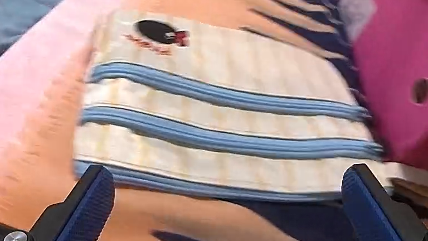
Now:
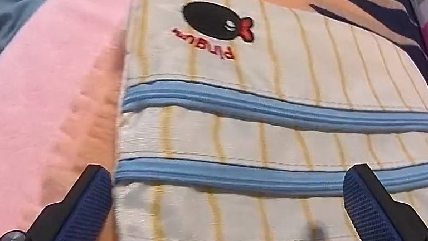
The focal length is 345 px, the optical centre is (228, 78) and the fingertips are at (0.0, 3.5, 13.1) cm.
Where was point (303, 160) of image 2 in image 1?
[218, 124]
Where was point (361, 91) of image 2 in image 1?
[273, 82]
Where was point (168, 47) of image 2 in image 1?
[121, 45]
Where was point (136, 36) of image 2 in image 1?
[101, 39]
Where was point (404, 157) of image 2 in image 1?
[311, 133]
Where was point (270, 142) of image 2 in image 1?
[191, 110]
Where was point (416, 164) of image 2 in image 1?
[322, 138]
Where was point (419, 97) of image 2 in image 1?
[332, 91]
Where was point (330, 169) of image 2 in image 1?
[240, 133]
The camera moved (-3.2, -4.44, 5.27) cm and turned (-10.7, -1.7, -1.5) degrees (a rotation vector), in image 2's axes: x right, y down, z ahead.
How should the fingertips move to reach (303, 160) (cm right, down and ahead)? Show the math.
In image 1: (218, 124)
Lens distortion: small
Corrected for the turn = (218, 124) rotated by (10.7, 1.7, 1.5) degrees = (228, 59)
Shift in y = 59 - 160 = -101 px
Pixels from centre = 59 - 78 = -19 px
Depth = (focal length × move down - pixels from centre × move ahead) / shift = (345 × (-4.44) - (-19) × 5.27) / (-101) = (-1531.8 - (-100.13)) / (-101) = -1431.67 / (-101) = 14.2 cm
Right of the camera ≈ 3.2 cm
Down from the camera ≈ 3.5 cm
Offset = (right, down, depth) - fingertips = (3.2, 3.5, 14.2) - (0.0, 3.5, 13.1) = (3.2, 0.0, 1.1) cm
Between the fingers? maybe
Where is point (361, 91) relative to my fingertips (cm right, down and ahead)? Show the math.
In image 1: (273, 82)
Lens distortion: too large to triangulate
Depth by eye ≈ 16.7 cm
Right of the camera ≈ 6.8 cm
Down from the camera ≈ 0.7 cm
Offset = (right, down, depth) - fingertips = (6.8, 0.7, 16.7) - (0.0, 3.5, 13.1) = (6.8, -2.8, 3.6) cm
Between the fingers? no
